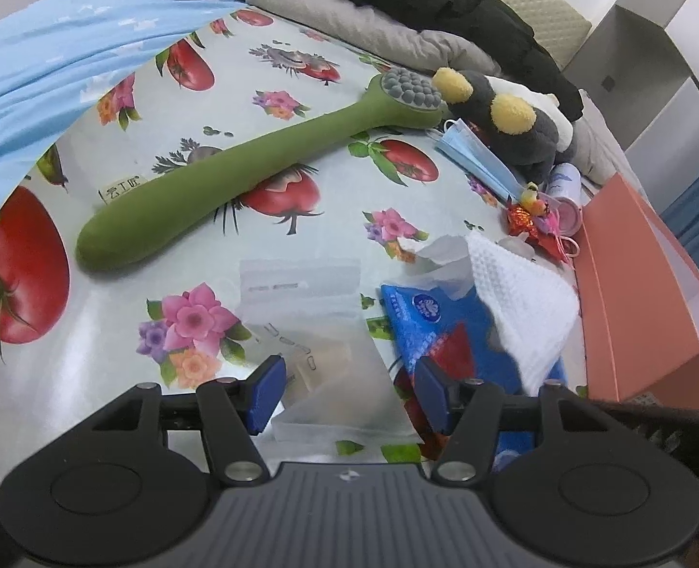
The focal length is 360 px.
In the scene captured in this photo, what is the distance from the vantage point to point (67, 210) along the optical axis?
5.71 inches

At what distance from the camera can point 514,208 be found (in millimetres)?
381

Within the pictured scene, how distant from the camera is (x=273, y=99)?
329mm

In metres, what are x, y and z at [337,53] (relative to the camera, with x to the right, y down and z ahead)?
(-0.018, -0.343, 0.460)

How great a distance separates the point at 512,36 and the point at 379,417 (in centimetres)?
71.3

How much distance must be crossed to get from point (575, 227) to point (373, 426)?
1.305 feet

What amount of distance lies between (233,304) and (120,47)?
34.6 cm

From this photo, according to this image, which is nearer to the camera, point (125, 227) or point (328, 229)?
point (125, 227)

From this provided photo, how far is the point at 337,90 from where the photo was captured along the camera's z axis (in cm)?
39.5

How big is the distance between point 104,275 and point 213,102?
8.04 inches

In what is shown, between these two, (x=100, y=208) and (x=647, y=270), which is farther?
(x=647, y=270)

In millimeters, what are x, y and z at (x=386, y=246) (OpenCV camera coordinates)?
(28, -28, 269)

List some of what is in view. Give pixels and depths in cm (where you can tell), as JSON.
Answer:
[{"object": "clear plastic bag", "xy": [314, 334]}, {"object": "green brush", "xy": [236, 169], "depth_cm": 21.8}]

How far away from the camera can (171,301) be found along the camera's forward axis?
6.86 inches

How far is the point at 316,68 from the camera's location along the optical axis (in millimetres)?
416

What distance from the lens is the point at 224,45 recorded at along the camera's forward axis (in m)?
0.35

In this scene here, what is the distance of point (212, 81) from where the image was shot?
0.30 m

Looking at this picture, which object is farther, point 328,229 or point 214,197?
point 328,229
